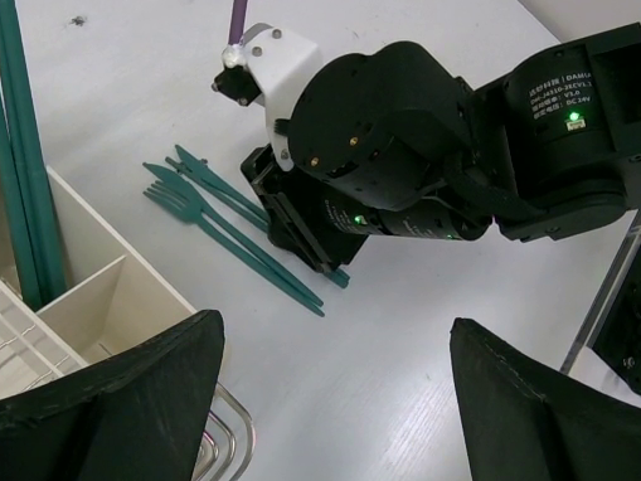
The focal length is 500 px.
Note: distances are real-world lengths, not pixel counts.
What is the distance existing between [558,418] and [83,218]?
0.20m

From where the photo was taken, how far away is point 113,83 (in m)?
0.45

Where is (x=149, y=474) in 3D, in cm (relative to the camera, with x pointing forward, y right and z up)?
(9.9, -3.5, -4.7)

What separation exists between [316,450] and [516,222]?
0.24m

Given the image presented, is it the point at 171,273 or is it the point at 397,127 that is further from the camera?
the point at 171,273

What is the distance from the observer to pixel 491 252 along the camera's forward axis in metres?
0.51

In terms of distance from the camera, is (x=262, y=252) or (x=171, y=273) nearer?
(x=171, y=273)

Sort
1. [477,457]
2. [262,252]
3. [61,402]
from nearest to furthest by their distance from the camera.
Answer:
[61,402], [477,457], [262,252]

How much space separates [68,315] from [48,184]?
56mm

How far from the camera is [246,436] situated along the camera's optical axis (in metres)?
0.36

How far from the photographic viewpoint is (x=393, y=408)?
40.4 centimetres

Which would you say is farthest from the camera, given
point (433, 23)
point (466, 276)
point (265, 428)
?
point (433, 23)

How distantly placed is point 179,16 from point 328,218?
11.89 inches

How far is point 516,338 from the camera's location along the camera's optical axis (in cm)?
47.2

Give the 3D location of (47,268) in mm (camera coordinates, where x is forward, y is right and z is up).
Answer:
(230, -123, -13)

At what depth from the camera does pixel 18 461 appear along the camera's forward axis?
62 millimetres

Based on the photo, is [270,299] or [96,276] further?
[270,299]

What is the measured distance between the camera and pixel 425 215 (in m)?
0.26

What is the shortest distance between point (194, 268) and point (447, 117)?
25.7cm

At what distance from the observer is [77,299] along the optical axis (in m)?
0.21

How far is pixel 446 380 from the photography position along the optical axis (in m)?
0.43

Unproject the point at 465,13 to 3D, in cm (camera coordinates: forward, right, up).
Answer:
(65.3, 19.1, 29.9)

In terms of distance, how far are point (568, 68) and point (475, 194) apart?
70 millimetres
